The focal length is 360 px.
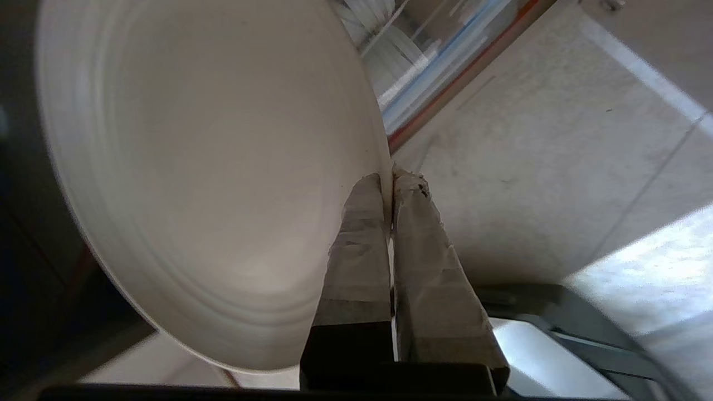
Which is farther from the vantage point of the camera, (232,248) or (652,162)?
(652,162)

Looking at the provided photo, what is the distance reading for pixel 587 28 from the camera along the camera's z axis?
52.8cm

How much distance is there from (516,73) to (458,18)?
1.029 ft

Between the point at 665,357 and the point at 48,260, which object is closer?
the point at 48,260

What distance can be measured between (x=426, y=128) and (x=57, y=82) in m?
0.472

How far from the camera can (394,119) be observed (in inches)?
15.80

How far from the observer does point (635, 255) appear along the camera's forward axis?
0.576 metres

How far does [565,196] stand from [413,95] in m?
0.381

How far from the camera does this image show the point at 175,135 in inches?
7.64

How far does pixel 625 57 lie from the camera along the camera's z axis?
516 mm

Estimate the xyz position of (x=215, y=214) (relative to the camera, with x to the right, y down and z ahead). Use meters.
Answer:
(-0.080, 0.006, 0.199)

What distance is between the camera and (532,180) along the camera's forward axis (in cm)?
61.8

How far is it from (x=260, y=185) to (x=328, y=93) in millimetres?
64

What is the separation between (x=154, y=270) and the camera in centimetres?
20.7

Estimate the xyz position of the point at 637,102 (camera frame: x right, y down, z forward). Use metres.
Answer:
(0.414, -0.149, 0.524)

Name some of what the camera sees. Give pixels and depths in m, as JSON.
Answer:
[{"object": "dish", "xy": [206, 166], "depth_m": 0.192}]

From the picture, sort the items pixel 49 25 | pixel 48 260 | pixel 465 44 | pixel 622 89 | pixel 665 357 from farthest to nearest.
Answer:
pixel 665 357 → pixel 622 89 → pixel 48 260 → pixel 465 44 → pixel 49 25

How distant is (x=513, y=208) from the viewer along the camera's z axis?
0.644m
